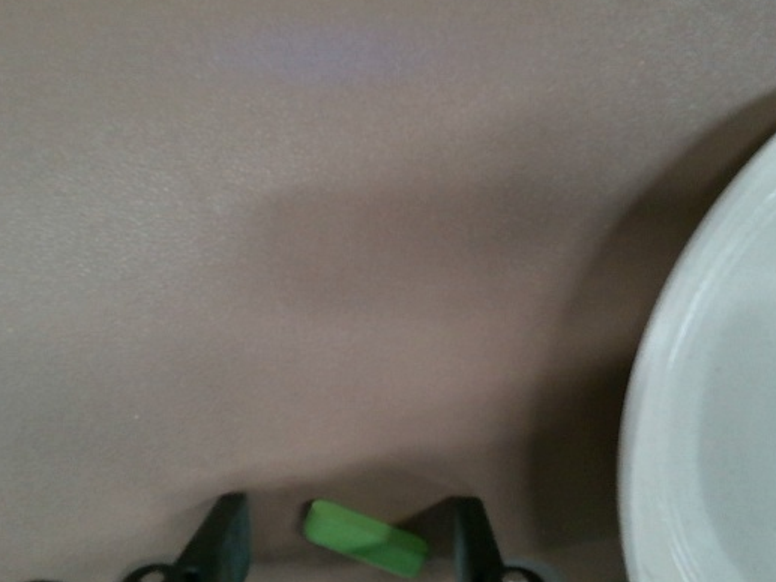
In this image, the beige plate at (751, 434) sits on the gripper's right.
